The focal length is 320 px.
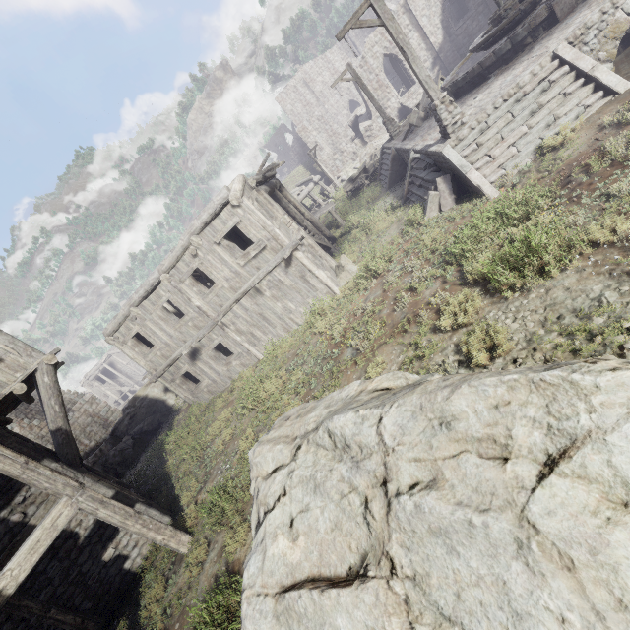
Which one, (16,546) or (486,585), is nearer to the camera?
(486,585)

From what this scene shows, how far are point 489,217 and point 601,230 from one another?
3031 mm

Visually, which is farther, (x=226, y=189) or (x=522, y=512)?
(x=226, y=189)

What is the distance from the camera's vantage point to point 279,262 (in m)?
12.0

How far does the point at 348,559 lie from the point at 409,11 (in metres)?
39.6

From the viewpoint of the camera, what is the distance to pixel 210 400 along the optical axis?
50.5ft

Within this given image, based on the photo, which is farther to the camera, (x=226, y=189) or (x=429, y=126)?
(x=429, y=126)

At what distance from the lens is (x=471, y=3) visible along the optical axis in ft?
91.1

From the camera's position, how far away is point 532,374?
7.49 feet

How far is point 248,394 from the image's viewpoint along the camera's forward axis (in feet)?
37.2

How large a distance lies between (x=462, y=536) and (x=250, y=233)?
1091 cm

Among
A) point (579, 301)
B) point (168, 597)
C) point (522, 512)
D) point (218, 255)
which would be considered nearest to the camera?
point (522, 512)

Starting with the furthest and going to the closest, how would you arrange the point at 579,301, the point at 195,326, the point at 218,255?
the point at 195,326 > the point at 218,255 > the point at 579,301

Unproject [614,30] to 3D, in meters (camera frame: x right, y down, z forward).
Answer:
(8.21, -7.81, 8.63)

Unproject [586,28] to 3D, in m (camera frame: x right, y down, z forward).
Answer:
(7.46, -7.89, 8.66)

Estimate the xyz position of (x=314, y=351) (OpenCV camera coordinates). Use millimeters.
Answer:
(-17, 1241, 10594)

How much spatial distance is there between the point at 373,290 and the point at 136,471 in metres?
14.4

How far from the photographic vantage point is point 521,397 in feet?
7.64

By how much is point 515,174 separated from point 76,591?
54.2ft

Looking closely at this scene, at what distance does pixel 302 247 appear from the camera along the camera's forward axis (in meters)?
12.9

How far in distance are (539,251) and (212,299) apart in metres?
11.1

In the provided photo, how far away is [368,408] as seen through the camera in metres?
3.48

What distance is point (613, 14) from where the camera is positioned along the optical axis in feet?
27.9
